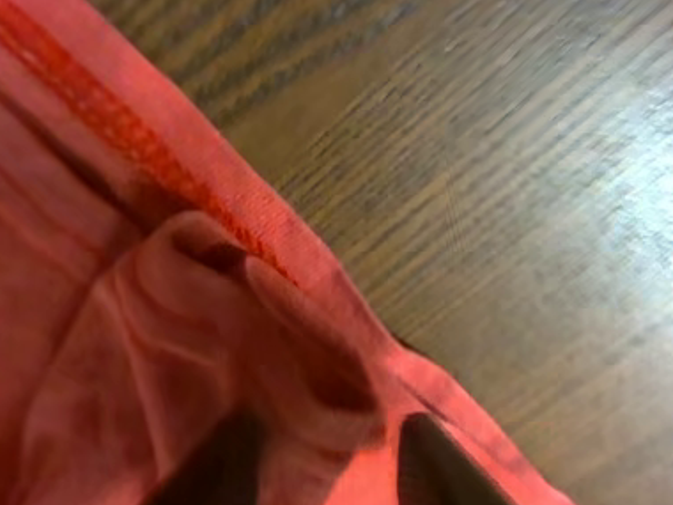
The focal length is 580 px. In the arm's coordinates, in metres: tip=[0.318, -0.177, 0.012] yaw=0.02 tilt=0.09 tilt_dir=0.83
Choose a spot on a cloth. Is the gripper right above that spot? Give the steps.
Cloth: at (57, 295)
Where the gripper would land: (321, 388)
Offset right in the image ≈ -0.047 m
Offset up in the image ≈ 0.019 m
Image right, in the arm's axes = (cos(yaw), sin(yaw)) = (cos(0.02), sin(0.02)) = (1.000, 0.020)
Image up, in the arm's axes = (-sin(yaw), cos(yaw)) = (-0.020, 1.000)
Move = offset right * image right + offset up * image up = -0.047 * (1.000, 0.020) + 0.019 * (-0.020, 1.000) = (-0.047, 0.018) m
Target = tip + move = (0.318, -0.177) + (-0.047, 0.018) = (0.271, -0.159) m
Distance to move = sqrt((-0.047)^2 + 0.018^2) = 0.050 m
Lined up (within 0.02 m)? 0.050 >= 0.02, so no
